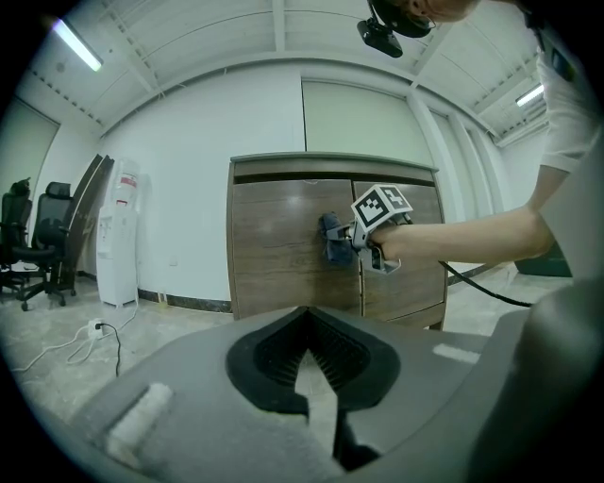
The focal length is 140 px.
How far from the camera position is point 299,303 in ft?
1.237

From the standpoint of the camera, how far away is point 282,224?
39.0 cm

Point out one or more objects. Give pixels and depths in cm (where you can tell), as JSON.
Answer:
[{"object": "white water dispenser", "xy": [117, 235]}, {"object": "cloth", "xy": [336, 253], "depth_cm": 34.2}]

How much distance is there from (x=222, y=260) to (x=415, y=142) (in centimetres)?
222.5

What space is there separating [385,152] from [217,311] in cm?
196.9

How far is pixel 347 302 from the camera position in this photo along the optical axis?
0.384 meters

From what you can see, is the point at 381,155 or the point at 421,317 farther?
the point at 381,155

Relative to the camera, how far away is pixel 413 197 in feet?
1.362

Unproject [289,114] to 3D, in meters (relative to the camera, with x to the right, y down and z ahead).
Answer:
(-0.116, -1.073, 1.002)

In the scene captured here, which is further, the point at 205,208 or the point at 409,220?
the point at 205,208

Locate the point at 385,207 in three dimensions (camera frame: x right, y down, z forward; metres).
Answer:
(0.139, -0.052, 0.216)

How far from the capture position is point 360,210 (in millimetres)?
254

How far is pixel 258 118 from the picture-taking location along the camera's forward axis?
0.984m

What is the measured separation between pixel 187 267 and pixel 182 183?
0.677m

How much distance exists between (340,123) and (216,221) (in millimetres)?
1412

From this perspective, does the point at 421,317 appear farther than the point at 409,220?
Yes

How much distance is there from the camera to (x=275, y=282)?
0.377 metres

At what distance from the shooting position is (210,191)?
921 millimetres
